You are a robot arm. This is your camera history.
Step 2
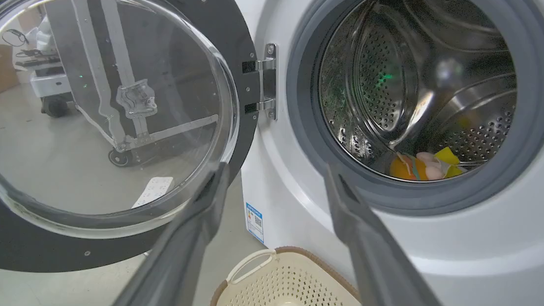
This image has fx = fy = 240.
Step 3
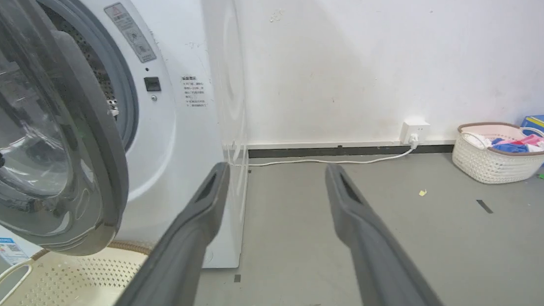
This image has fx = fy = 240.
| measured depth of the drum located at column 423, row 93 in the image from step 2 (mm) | 613 |
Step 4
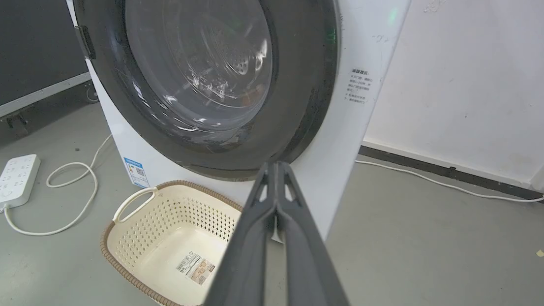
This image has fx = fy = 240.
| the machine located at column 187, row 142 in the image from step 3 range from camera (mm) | 401 |
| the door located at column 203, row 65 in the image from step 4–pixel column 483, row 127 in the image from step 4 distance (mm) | 895 |
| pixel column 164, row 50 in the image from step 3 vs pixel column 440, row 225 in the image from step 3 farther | pixel column 440, row 225 in the image from step 3 |
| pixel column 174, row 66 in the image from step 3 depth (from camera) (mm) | 338 |
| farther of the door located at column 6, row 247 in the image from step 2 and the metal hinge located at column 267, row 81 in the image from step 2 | metal hinge |
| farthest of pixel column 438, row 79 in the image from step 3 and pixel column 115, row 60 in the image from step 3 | pixel column 438, row 79 in the image from step 3 |
